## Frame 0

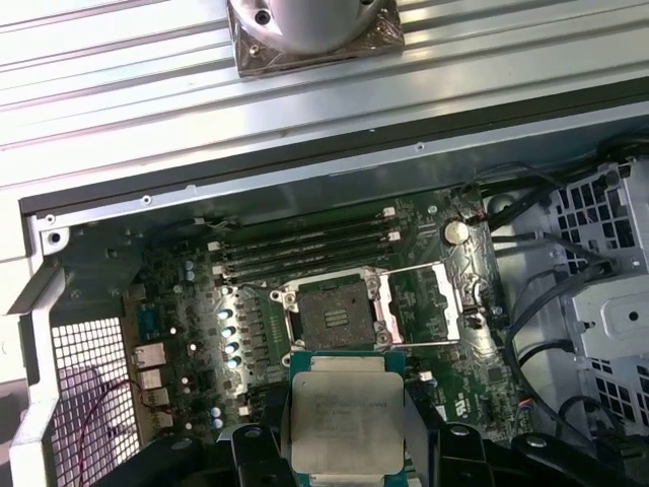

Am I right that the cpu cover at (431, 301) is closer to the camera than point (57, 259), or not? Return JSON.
{"value": false}

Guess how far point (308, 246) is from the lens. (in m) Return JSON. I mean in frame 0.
{"value_m": 0.343}

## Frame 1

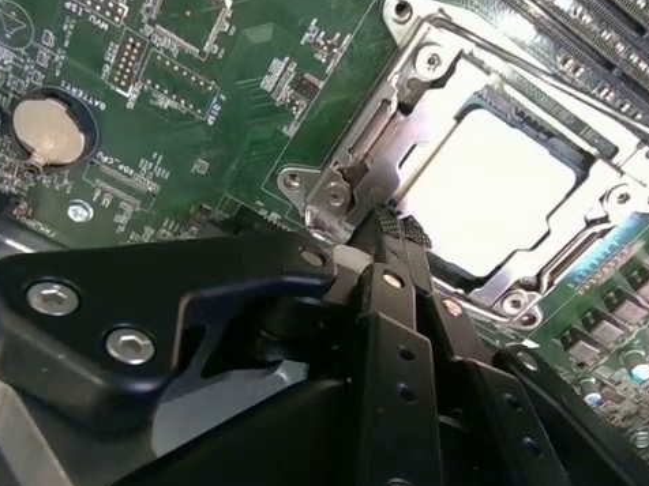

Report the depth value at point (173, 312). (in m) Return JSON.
{"value_m": 0.079}

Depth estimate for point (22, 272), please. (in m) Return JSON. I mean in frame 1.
{"value_m": 0.074}

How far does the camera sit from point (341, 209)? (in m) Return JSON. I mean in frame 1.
{"value_m": 0.162}

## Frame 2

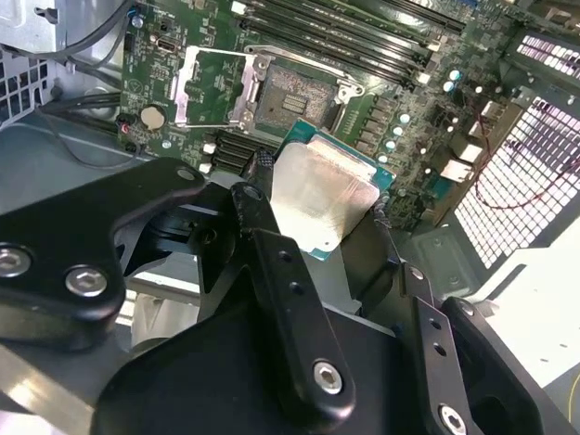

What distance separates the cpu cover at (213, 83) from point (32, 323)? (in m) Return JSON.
{"value_m": 0.282}

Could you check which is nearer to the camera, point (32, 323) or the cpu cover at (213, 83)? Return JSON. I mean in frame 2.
{"value": "point (32, 323)"}

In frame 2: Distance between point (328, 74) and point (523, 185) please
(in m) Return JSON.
{"value_m": 0.167}

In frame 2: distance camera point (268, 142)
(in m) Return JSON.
{"value_m": 0.332}

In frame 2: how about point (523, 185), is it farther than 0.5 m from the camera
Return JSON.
{"value": false}

